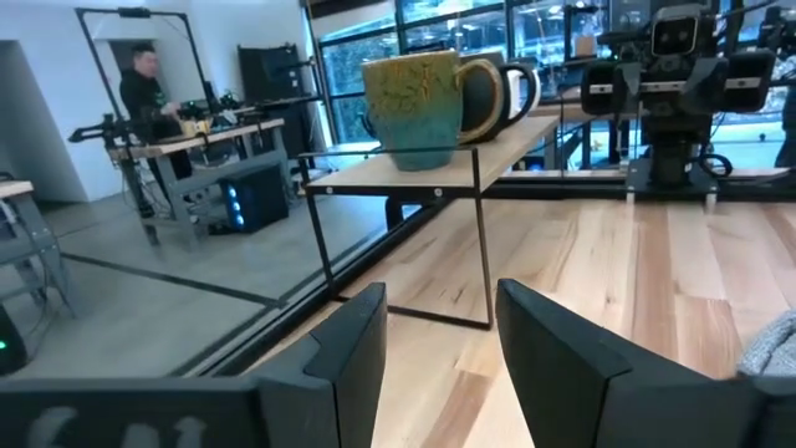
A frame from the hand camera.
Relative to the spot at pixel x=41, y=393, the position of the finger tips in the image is higher.
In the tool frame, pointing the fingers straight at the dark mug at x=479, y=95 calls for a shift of 6 cm right and 4 cm up.
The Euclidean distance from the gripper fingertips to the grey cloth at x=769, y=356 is 31 cm.
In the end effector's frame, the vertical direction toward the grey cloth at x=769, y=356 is down.
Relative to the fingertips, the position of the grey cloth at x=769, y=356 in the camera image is lower.
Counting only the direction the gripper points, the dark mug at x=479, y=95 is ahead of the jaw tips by 32 cm.
